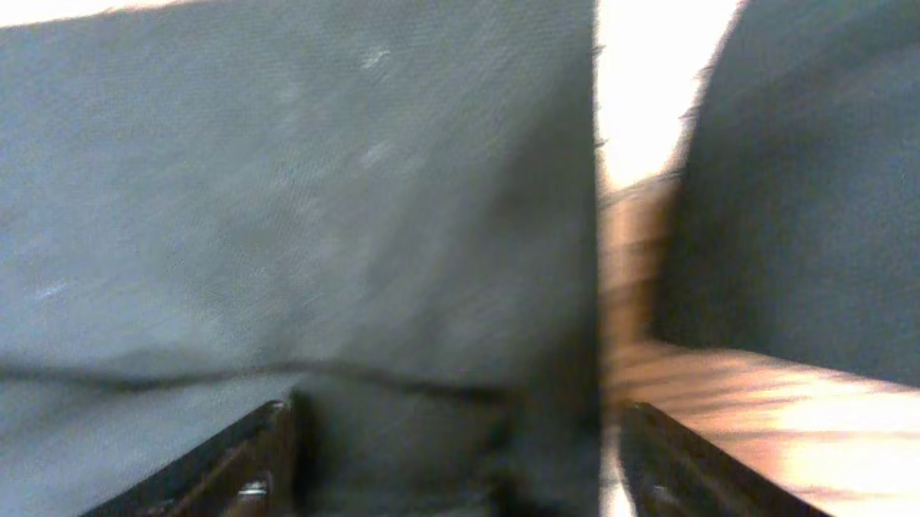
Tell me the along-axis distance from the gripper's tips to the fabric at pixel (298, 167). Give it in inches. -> 1.2 inches
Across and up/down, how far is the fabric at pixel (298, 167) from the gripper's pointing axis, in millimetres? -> left by 35 millimetres / up by 46 millimetres
